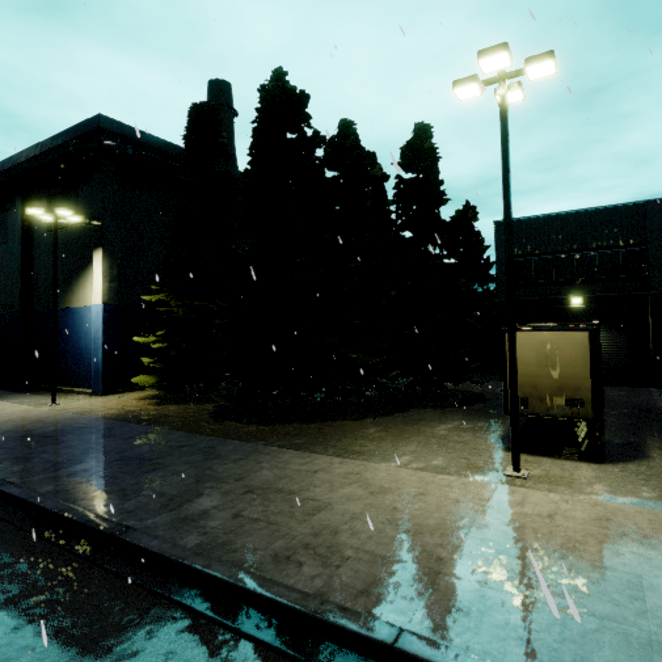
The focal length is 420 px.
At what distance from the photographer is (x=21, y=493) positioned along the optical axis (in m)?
9.98

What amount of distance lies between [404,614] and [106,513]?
6.28m

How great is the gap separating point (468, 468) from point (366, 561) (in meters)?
5.14

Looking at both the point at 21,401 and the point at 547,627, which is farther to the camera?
the point at 21,401

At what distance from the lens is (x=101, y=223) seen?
81.7ft

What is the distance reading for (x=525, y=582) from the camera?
574cm

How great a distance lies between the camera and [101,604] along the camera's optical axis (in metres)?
6.35

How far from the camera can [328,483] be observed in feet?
32.0

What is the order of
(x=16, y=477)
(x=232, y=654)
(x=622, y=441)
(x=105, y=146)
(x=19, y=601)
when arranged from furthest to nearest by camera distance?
(x=105, y=146), (x=622, y=441), (x=16, y=477), (x=19, y=601), (x=232, y=654)

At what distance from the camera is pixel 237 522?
8.05 meters

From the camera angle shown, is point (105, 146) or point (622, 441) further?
point (105, 146)

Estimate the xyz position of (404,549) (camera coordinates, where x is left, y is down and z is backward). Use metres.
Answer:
(-1.19, 3.44, -6.76)

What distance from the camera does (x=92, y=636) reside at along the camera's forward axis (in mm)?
5732

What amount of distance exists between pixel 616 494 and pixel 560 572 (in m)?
3.96

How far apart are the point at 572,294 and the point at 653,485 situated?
17.1 meters

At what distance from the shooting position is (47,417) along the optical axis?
18621 millimetres

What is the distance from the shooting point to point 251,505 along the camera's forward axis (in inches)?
345

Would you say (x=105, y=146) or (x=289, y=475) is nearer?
(x=289, y=475)

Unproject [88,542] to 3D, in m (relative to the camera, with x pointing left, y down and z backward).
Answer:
(4.27, 3.73, -8.05)

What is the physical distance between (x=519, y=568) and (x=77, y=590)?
256 inches

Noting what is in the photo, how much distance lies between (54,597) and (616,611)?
25.0 ft

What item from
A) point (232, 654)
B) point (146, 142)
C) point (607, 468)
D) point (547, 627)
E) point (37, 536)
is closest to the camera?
point (547, 627)

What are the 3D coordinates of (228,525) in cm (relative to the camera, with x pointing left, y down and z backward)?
(181, 348, -796)
